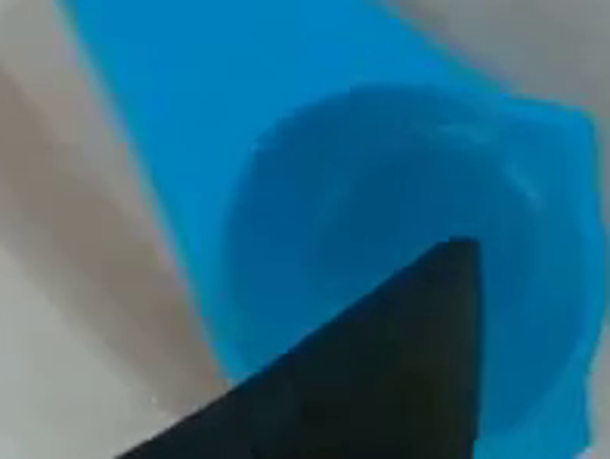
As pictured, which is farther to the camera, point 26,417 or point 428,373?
point 26,417

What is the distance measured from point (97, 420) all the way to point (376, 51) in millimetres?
100

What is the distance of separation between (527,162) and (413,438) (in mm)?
76

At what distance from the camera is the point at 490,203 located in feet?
0.490

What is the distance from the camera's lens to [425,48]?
0.146 m

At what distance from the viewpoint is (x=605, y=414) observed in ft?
0.613

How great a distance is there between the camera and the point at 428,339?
8.2 cm

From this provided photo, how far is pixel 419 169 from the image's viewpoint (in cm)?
15.2

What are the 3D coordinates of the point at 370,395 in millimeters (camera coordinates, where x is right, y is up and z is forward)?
(5, -11, 73)

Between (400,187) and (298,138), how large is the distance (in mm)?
17

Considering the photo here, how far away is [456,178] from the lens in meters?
0.150

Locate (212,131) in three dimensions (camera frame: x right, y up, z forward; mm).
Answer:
(-13, 15, 160)

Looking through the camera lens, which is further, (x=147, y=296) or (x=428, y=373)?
(x=147, y=296)

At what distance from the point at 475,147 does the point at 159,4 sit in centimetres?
5.5

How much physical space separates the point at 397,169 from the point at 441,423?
7.3cm

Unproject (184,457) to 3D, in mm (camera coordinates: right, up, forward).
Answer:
(-7, -14, 67)

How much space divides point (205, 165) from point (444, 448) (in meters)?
0.083

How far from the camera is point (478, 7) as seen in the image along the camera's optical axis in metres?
0.168

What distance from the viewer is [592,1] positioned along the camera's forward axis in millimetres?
163

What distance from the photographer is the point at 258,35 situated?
0.156 m
